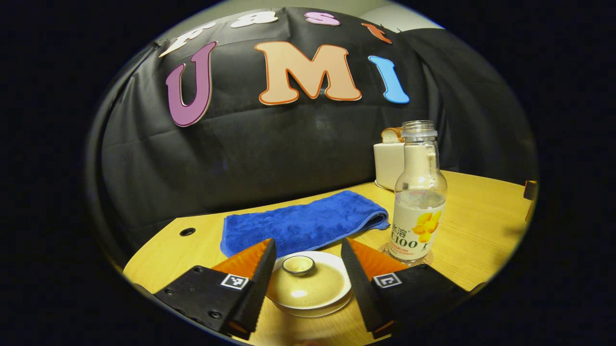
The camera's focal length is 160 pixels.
Q: Can you tell how far pixel (427, 180) is from the camera, in cm?
A: 11.2 centimeters.
Q: Can you tell how far pixel (299, 104) is from the camera, in cm?
A: 41.2 centimeters.
Q: Can you tell how far pixel (334, 90) is from the camera, in cm?
A: 42.0 centimeters.
Q: Can you tell how far pixel (270, 187) is from the camera, in cm?
A: 47.8 centimeters.
Q: Can you tell how far pixel (388, 200) is from the camera, in cm?
A: 36.5 centimeters.
Q: Can you tell how far pixel (400, 163) is from the camera, in cm?
A: 35.3 centimeters.
Q: Please compute the straight-line distance between pixel (366, 123) and pixel (270, 187). (Unit: cm)
A: 40.2 centimeters.
